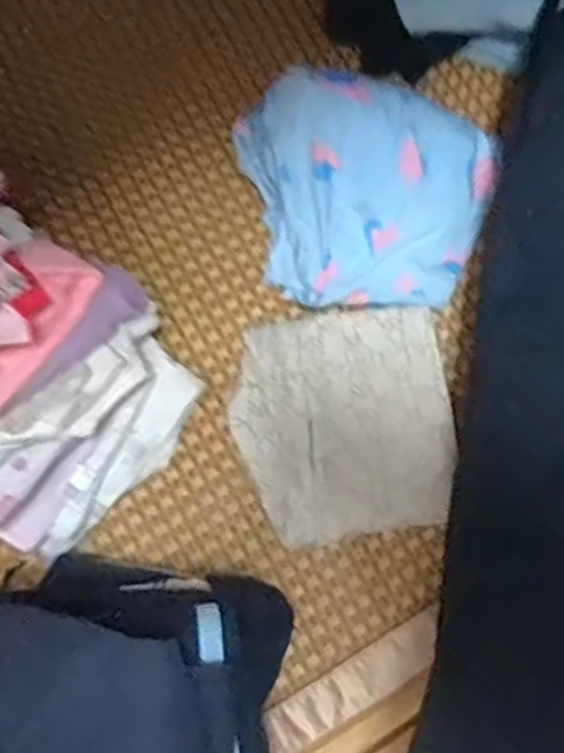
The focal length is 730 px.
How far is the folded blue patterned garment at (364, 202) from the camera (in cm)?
66.9
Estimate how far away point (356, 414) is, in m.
0.61
